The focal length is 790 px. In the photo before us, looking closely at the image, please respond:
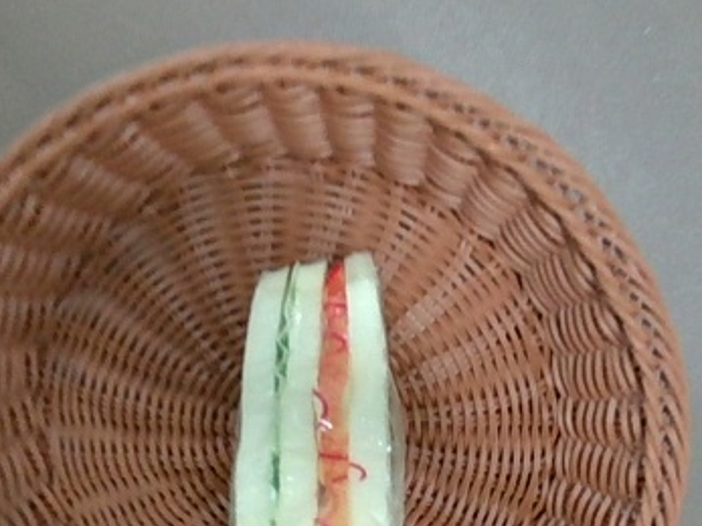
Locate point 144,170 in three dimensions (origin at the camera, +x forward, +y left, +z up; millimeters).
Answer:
(301, 78, 34)

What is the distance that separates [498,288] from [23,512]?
0.216 metres

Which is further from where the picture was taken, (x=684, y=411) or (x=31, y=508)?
(x=31, y=508)

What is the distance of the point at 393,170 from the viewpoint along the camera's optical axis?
305 millimetres

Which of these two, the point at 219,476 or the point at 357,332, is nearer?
the point at 357,332

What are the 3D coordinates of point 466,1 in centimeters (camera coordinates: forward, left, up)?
(31.6, -4.5, 10.2)

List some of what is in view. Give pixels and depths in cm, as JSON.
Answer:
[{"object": "basket", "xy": [69, 435], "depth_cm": 32.6}, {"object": "sandwich", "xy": [314, 496], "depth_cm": 23.7}]

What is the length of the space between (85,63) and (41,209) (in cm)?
7.0

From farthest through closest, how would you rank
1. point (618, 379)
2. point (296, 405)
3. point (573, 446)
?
point (573, 446), point (618, 379), point (296, 405)

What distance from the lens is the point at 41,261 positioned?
12.07 inches

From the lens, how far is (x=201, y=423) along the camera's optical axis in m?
0.319

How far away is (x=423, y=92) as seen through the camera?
0.267m

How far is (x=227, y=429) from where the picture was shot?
12.49 inches

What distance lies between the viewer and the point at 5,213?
282mm

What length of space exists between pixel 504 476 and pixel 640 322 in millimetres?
90

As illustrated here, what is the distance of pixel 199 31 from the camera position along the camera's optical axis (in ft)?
1.054

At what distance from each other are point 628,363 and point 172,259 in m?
0.179

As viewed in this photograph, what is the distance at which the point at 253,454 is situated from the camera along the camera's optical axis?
0.252 m
